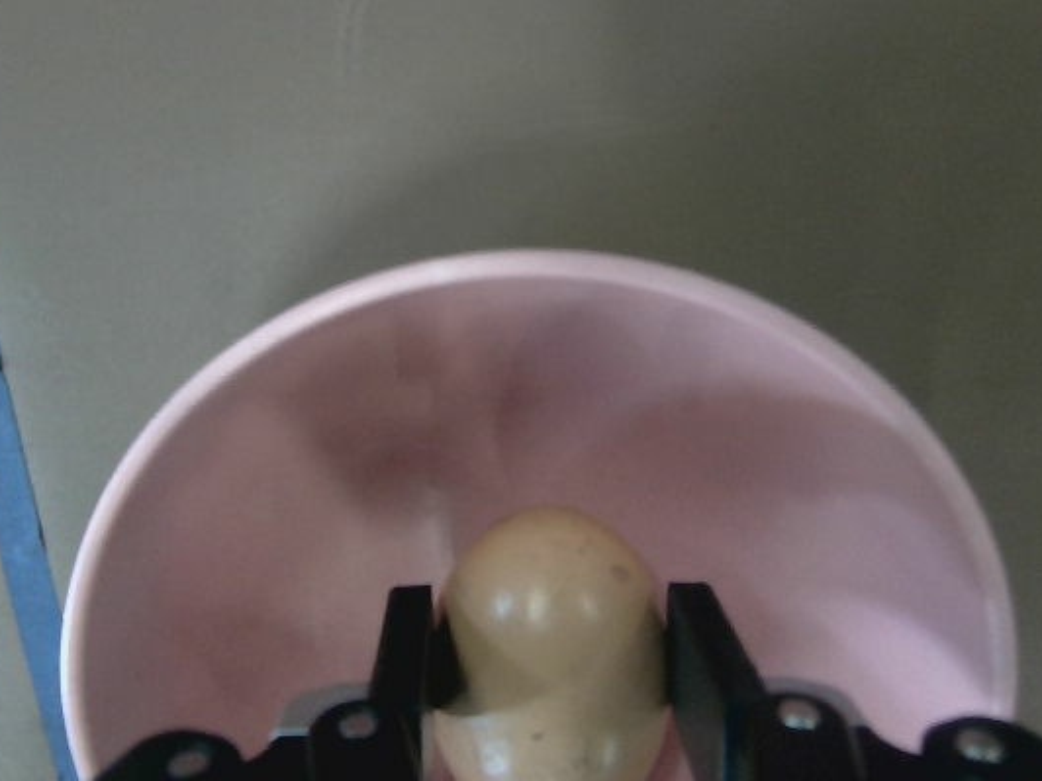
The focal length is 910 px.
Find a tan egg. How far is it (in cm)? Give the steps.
Pixel: (547, 603)
Endpoints: (455, 644), (663, 644)
Apparent size = 663 - 455 = 208 px
Actual size: about 3.4 cm
Distance from the camera = focal length * actual size / apparent size = 910 * 3.4 / 208 = 14.9 cm
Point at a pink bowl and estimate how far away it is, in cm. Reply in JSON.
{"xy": [435, 398], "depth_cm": 16.0}
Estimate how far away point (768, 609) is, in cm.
16.1
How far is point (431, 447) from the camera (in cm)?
16.5
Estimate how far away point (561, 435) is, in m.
0.166
